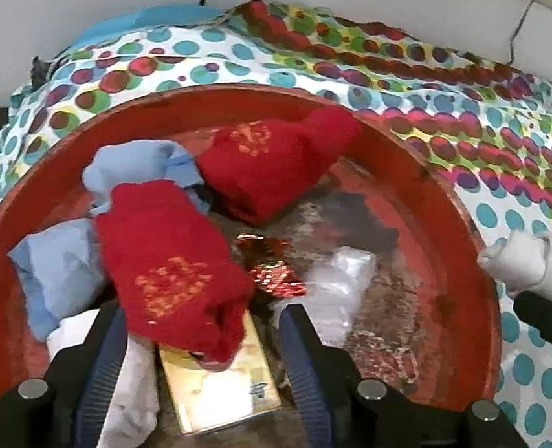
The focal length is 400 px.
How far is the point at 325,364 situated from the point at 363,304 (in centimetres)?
17.0

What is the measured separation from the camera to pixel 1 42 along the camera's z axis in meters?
0.403

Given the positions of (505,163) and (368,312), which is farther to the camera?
(505,163)

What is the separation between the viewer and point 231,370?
19.2 centimetres

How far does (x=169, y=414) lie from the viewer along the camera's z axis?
0.658 feet

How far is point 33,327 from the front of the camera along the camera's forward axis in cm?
19.1

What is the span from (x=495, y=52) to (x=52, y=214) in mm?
543

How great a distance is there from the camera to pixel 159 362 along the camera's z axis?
0.202 metres

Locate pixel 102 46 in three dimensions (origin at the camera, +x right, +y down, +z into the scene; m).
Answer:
(-0.165, -0.175, 0.334)

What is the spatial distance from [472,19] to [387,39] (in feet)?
0.396

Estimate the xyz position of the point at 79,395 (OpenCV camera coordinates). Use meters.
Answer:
(-0.041, 0.038, 0.072)

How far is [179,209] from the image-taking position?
0.196 meters

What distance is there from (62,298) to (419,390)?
0.223 metres

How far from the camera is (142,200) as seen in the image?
19.2cm

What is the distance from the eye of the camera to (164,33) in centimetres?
34.1

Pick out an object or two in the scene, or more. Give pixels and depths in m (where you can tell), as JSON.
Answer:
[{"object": "gold box", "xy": [219, 379], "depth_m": 0.188}, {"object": "clear plastic bag", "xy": [331, 283]}, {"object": "tray", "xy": [477, 277]}, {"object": "white sock", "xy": [125, 379]}, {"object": "red sock", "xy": [169, 269], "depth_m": 0.168}]

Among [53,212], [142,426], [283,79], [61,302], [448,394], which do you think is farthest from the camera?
[283,79]
